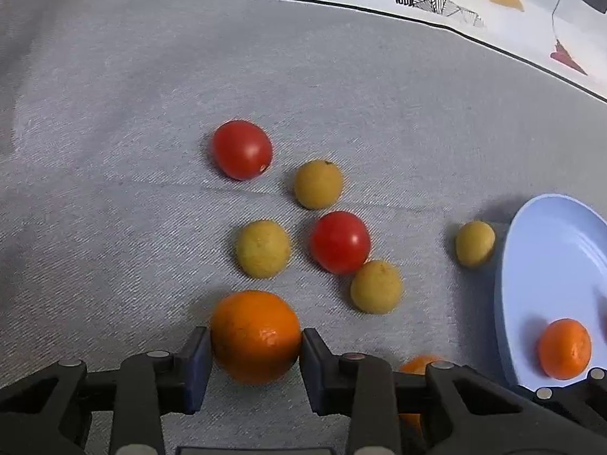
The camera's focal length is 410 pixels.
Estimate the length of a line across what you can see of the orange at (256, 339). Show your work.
True size ≈ 3.6 cm
Edge pixels: (249, 290), (263, 384)
Size in the image = sqrt((263 - 249)^2 + (384 - 290)^2) = 95 px
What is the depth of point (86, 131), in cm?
21.6
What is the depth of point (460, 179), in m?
0.257
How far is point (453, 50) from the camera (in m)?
0.321
